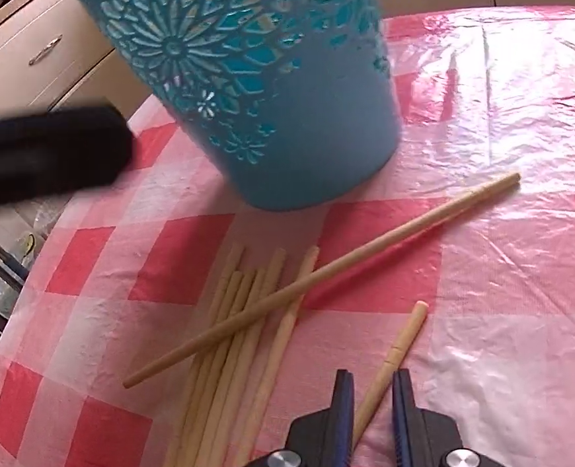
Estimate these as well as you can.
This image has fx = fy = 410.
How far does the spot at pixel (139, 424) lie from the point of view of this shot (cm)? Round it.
I'd estimate 16 cm.
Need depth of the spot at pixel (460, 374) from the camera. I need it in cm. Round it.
Around 11 cm.
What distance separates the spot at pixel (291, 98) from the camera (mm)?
154 mm.
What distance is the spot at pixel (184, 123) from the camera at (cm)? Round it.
Around 17 cm.
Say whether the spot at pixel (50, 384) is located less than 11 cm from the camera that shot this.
No.
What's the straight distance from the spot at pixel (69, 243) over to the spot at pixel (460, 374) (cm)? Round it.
29 cm
